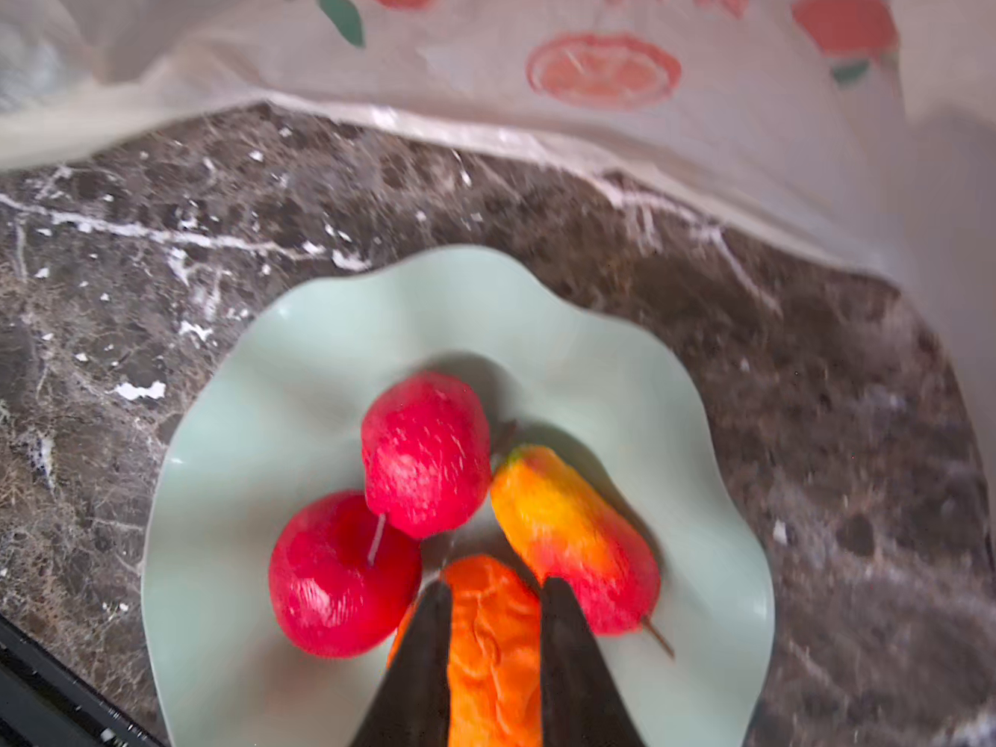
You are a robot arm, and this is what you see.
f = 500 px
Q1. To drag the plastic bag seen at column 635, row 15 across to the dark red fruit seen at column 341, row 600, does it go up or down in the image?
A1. down

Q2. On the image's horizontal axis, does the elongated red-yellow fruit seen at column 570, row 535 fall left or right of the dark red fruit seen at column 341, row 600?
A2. right

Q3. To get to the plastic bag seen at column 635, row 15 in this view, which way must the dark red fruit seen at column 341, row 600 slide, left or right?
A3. right

